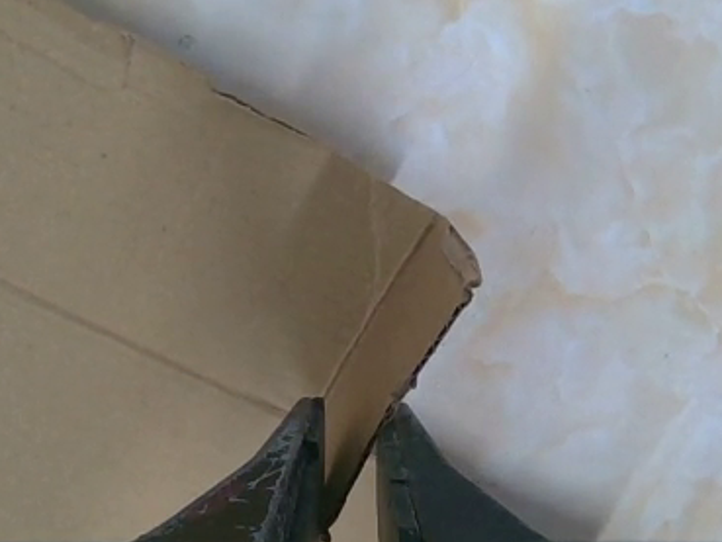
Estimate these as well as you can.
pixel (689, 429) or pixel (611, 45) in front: pixel (611, 45)
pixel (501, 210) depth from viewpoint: 20.6 centimeters
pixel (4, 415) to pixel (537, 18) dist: 16.2 centimeters
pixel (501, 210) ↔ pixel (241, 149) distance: 7.2 centimeters
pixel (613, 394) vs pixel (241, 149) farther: pixel (613, 394)
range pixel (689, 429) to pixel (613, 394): 3.3 centimeters
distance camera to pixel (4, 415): 17.9 centimeters
